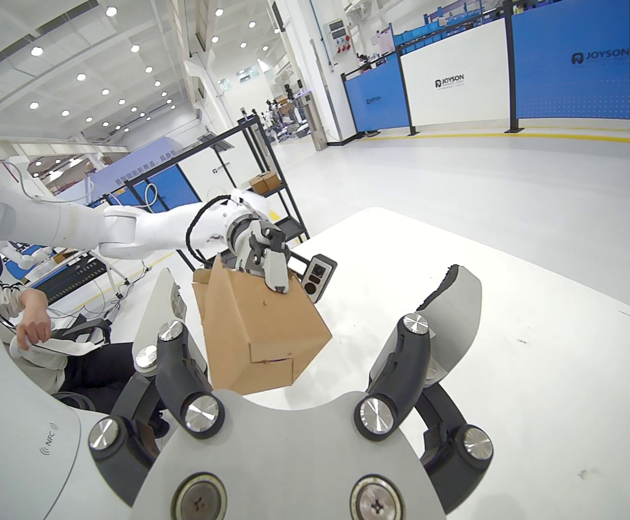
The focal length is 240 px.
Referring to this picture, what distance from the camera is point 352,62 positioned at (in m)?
3.921

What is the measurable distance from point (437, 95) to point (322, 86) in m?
2.015

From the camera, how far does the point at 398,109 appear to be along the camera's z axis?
341.7cm

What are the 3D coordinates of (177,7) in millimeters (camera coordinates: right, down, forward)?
(-1781, -3704, 3205)

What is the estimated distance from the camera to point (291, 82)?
5.033 meters

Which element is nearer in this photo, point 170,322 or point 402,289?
point 170,322

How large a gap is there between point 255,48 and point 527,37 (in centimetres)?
493.8

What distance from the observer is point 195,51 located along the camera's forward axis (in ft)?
14.916

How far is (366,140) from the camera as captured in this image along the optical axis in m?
4.258

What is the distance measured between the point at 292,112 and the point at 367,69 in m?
1.924

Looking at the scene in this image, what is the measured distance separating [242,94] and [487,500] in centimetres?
626.5

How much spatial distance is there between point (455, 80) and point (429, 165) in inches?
46.34

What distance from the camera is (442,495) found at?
55mm

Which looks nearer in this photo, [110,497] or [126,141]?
[110,497]

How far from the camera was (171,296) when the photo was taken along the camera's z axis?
0.339 feet

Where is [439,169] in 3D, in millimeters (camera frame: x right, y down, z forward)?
(1397, -871, 2281)

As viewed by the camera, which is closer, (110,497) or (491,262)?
(110,497)

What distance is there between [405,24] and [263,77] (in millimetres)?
2950

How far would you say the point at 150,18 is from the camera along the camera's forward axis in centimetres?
356.7

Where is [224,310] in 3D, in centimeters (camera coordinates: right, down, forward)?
(-6.2, 4.4, 19.4)

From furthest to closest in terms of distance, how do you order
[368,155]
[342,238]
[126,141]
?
[126,141], [368,155], [342,238]

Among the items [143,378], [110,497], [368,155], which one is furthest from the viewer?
[368,155]

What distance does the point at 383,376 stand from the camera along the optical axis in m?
0.068
